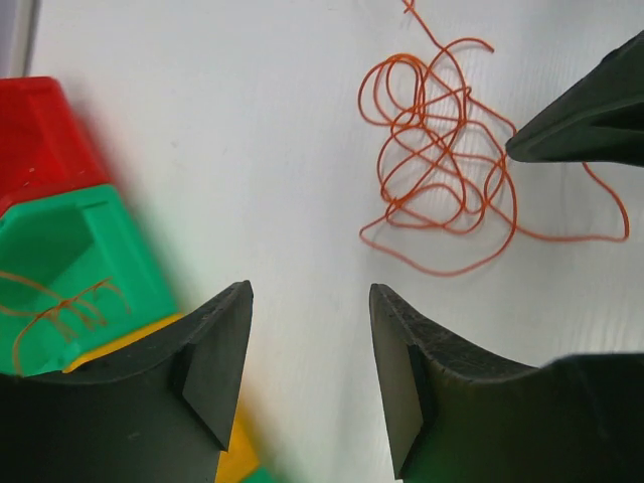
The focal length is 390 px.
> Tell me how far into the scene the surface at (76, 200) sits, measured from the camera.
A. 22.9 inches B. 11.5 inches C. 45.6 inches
B
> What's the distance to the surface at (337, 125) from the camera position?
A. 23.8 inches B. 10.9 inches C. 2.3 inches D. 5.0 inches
B
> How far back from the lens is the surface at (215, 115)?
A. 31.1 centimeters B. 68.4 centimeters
A
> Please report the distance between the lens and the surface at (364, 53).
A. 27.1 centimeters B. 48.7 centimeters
A
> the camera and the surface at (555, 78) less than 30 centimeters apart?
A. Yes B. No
A
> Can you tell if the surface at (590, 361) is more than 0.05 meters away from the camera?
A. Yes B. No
B
